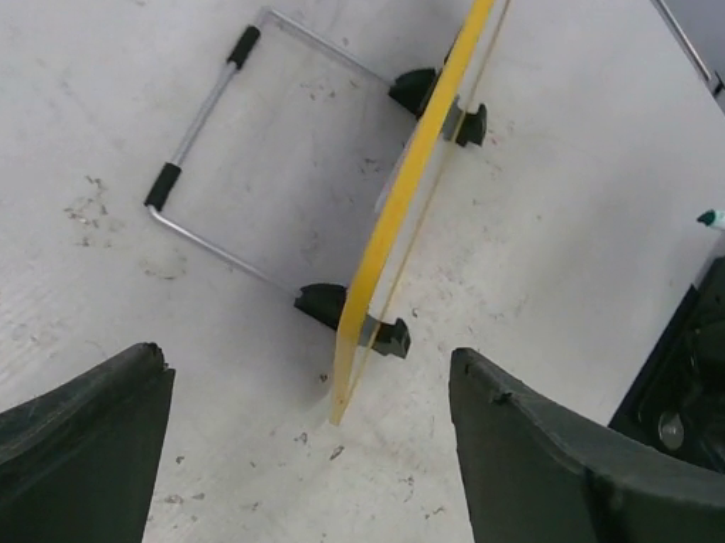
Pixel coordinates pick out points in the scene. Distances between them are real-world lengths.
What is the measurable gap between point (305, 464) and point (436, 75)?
25.0 cm

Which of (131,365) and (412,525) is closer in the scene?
(131,365)

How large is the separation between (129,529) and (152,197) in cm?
23.6

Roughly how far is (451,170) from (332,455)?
20.9 cm

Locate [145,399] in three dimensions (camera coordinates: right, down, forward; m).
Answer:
(-0.046, 0.027, 0.126)

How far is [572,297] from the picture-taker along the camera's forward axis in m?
0.47

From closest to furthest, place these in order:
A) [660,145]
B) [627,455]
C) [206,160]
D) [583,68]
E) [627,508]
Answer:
[627,508] < [627,455] < [206,160] < [583,68] < [660,145]

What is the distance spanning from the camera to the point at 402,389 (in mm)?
386

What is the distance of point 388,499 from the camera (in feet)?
1.21

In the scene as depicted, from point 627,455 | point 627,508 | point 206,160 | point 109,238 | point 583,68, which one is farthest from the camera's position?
point 583,68

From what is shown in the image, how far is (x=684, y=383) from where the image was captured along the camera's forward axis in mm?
505

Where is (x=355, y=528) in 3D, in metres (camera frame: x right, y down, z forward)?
(-0.004, 0.151, 0.356)

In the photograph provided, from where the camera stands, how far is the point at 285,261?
360 mm

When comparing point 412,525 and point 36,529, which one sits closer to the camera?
point 36,529

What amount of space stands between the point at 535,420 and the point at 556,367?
1.238ft

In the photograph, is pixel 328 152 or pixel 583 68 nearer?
pixel 328 152

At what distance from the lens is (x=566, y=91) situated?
503 mm

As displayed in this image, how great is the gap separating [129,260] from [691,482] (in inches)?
11.60

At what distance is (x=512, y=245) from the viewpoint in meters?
0.45

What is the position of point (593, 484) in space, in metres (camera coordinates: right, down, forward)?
(0.026, 0.024, 0.070)

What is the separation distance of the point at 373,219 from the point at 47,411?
1.016 ft

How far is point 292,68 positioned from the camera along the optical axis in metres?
0.38

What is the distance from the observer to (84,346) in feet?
0.98
